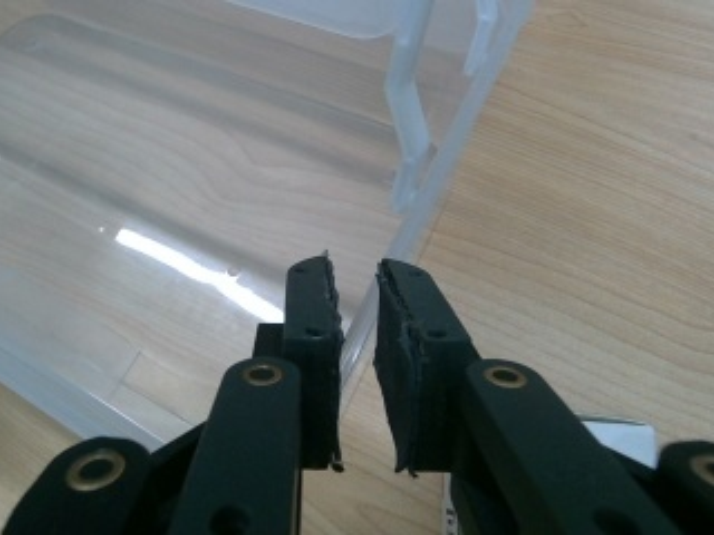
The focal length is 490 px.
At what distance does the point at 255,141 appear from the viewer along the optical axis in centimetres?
25.8

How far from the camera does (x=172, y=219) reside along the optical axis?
0.782 feet

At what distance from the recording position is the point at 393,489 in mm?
188

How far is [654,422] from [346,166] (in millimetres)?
173

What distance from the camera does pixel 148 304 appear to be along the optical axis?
0.721ft

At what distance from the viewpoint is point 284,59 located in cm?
28.2

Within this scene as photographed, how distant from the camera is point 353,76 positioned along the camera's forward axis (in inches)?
10.86

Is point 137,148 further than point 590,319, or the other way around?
point 137,148

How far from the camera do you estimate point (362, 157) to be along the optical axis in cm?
25.2

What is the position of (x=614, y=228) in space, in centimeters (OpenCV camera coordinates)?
(11.7, -1.8, 23.3)

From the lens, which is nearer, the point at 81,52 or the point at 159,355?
the point at 159,355

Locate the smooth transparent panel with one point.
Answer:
[117, 201]

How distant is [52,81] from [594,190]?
312mm

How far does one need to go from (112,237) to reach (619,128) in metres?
0.26

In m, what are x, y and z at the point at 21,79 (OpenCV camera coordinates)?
(-0.209, -0.118, 0.281)

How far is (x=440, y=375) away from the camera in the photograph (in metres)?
0.08

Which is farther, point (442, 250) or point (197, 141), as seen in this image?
point (197, 141)

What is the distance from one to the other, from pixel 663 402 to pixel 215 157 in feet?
0.76
